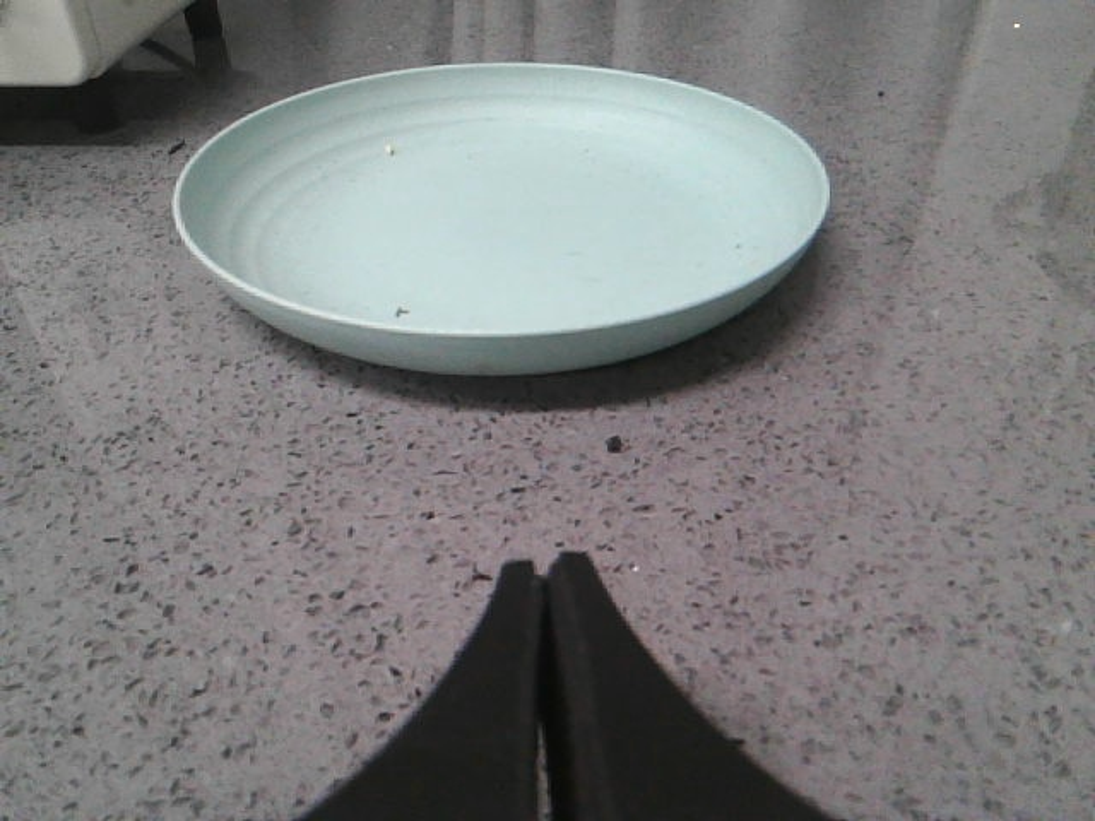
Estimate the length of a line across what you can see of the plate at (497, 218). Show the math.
True size ≈ 18.1 cm
Edge pixels: (175, 218), (822, 218)
Size in pixels = 822 − 175 = 647 px
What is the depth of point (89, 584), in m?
0.168
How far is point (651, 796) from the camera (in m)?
0.063
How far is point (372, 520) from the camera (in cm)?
18.1
